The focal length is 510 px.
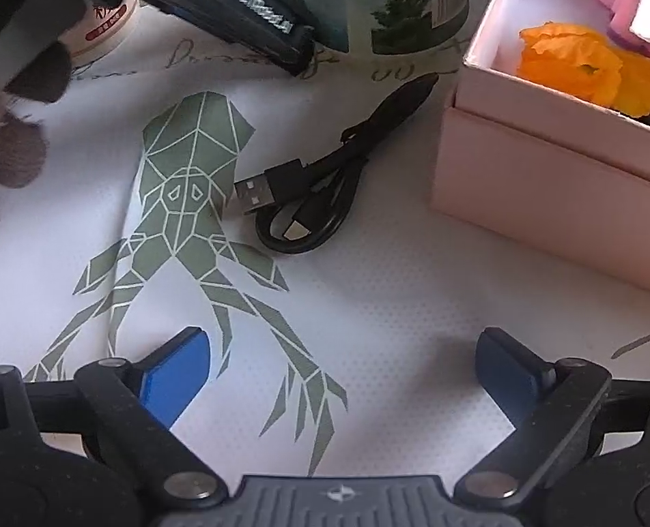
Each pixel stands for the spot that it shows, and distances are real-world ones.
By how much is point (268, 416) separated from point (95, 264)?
0.288ft

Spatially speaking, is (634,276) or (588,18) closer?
(634,276)

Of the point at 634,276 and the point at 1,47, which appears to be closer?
the point at 1,47

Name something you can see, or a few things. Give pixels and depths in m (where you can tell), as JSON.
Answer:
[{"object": "orange fabric flower", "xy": [586, 66], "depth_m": 0.163}, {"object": "small cup", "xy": [104, 31], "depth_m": 0.235}, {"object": "black USB cable", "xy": [326, 171]}, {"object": "pink open box", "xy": [594, 191], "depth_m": 0.130}]

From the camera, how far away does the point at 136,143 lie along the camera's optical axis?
204mm

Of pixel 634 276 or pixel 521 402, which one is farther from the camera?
pixel 634 276

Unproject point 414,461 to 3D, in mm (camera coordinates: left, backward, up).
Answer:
(-26, -140, -59)

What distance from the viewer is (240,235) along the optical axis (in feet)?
0.596

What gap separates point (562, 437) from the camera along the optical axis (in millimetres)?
66

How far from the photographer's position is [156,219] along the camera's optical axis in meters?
0.186

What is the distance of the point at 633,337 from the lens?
0.481 feet

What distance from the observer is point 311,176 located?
182mm

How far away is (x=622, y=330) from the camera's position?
14.8 centimetres

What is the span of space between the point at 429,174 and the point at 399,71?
0.196ft

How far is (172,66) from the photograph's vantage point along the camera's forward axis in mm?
229

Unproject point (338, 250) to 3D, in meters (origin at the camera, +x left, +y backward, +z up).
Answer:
(-0.005, -0.175, 0.004)

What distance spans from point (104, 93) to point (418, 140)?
0.154m

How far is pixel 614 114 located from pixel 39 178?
0.730 ft
